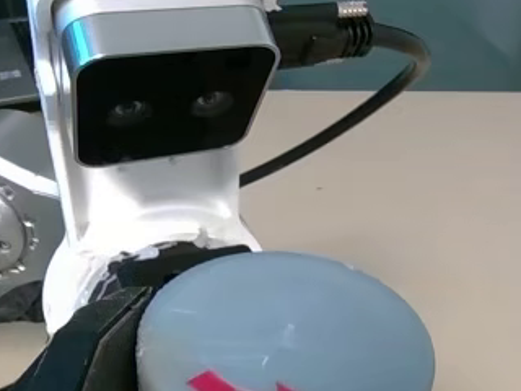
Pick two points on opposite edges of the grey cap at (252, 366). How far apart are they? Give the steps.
Actual size ≈ 4.8 cm
Opposite edges: (138, 356), (429, 383)
Apparent size = √((429 − 138)² + (383 − 356)²) = 292 px
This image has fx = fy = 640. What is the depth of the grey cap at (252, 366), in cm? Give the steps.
Distance = focal length × actual size / apparent size = 640 × 4.8 / 292 = 10.5 cm
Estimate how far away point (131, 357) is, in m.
0.108
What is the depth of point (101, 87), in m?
0.138
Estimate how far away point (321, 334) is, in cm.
10.8
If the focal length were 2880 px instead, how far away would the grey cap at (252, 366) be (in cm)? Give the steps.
Distance = focal length × actual size / apparent size = 2880 × 4.8 / 292 = 47.3 cm
